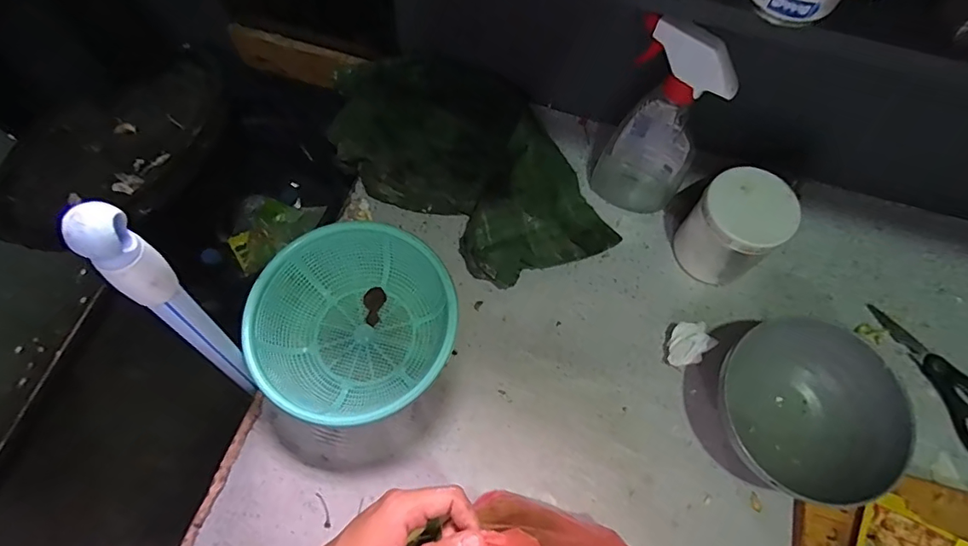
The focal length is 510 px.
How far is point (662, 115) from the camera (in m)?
0.49
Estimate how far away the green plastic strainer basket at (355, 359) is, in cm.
50.6
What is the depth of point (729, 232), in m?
0.50
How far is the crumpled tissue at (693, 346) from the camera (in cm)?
53.4
